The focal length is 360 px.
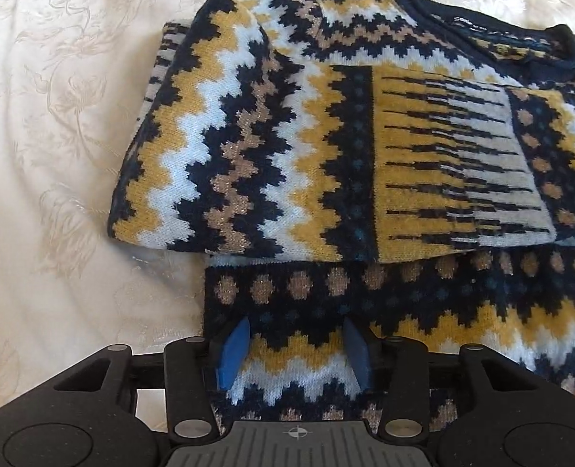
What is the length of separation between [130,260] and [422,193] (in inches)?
5.39

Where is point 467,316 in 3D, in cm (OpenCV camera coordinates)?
(7.3, 3.3, 12.8)

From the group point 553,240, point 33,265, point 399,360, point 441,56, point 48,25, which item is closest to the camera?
point 399,360

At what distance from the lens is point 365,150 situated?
16.3 cm

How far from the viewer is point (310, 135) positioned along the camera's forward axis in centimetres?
16.8

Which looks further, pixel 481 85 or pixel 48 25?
pixel 48 25

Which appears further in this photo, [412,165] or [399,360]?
[412,165]

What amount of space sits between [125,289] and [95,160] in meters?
0.081

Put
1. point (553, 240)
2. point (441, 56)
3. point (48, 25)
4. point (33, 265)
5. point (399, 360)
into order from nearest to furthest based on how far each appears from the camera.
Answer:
point (399, 360)
point (553, 240)
point (33, 265)
point (441, 56)
point (48, 25)

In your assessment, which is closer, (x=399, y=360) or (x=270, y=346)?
(x=399, y=360)

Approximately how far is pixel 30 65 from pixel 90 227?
0.200m

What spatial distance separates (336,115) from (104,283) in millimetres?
139

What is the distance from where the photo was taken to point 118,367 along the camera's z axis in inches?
3.17

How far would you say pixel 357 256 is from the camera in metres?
0.142

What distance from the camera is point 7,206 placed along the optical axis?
6.60 inches

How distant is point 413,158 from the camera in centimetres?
15.8

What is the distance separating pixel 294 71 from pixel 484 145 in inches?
4.26

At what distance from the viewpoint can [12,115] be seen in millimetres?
194

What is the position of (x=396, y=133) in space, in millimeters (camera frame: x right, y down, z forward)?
(53, -49, 165)

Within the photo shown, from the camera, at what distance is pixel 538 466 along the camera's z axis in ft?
0.133

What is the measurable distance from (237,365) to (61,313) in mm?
102

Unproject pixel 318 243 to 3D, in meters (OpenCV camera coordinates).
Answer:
(0.013, 0.004, 0.145)

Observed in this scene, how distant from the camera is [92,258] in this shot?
0.507ft
